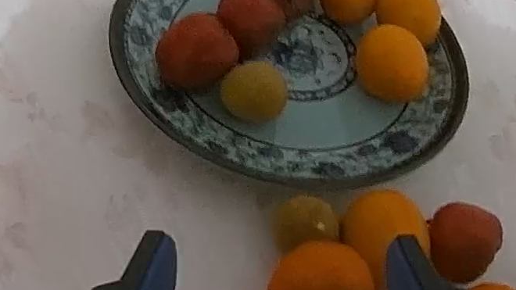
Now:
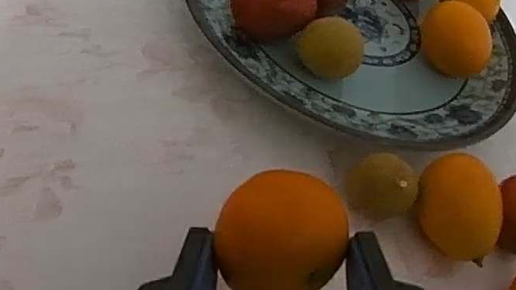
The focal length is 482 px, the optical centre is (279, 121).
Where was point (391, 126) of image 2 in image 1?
[318, 164]
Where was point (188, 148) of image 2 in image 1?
[123, 204]
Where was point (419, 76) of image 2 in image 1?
[355, 105]
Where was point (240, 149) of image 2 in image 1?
[172, 200]
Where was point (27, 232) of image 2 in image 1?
out of view
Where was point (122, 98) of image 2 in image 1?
[63, 160]
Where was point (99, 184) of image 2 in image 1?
[45, 243]
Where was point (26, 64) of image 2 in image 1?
out of view
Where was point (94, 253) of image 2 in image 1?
out of view
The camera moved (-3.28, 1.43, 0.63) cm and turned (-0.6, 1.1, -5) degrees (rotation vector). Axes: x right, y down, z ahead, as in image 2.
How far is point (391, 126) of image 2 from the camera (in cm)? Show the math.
Match in image 1: (318, 164)
Lens distortion: small
With the camera's turn undone = (318, 164) rotated by (0.6, -1.1, 5) degrees = (305, 162)
Parallax in x = 305 - 391 = -86 px
Pixels from centre = 305 - 279 = 26 px
Depth = (focal length × move right - pixels from centre × move ahead) / parallax = (482 × (-3.28) - 26 × 0.63) / (-86) = (-1580.96 - 16.38) / (-86) = -1597.34 / (-86) = 18.6 cm
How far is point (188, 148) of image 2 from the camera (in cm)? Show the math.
Match in image 1: (123, 204)
Lens distortion: too large to triangulate
Depth by eye ≈ 16.6 cm
